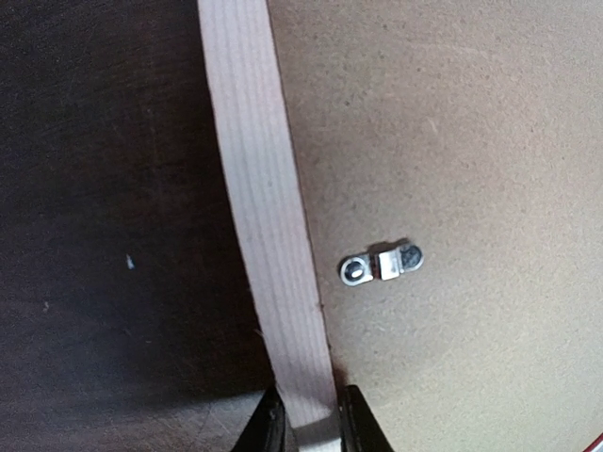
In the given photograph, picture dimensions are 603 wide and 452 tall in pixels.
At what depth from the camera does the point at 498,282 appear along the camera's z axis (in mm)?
109

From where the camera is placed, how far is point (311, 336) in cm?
8.6

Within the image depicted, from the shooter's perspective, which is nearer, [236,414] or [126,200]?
[126,200]

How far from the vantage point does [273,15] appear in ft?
0.250

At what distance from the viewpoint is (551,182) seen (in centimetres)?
10.5

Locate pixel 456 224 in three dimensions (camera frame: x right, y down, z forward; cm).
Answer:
(5.1, -0.4, 10.1)

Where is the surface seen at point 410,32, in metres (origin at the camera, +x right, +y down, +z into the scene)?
(0.034, -0.068, 0.087)

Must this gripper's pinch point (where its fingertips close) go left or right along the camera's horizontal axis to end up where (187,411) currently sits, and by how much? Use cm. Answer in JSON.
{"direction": "left", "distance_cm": 4.5}

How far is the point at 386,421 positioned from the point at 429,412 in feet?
0.066

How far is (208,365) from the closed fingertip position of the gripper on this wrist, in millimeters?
36

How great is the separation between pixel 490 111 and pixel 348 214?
66 mm

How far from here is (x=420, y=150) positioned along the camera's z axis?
9.5 centimetres

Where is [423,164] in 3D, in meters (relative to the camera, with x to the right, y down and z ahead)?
(0.037, -0.023, 0.096)

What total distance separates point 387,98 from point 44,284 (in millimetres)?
127

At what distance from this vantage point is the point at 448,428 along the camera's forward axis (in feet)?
0.397

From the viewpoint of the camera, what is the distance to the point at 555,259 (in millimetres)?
113

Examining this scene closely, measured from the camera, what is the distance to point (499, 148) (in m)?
0.099

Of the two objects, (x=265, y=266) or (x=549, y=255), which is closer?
(x=265, y=266)

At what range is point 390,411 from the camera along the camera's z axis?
0.112 metres

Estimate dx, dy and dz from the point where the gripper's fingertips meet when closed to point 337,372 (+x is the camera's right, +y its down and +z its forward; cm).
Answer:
(0.9, -0.5, 1.0)

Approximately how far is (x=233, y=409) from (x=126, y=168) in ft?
0.287

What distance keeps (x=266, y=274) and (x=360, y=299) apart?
35 mm

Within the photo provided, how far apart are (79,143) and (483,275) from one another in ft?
0.469

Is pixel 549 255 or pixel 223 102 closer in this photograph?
pixel 223 102

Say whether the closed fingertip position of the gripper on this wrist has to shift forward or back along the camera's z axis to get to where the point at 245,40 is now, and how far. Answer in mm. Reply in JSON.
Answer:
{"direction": "back", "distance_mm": 23}
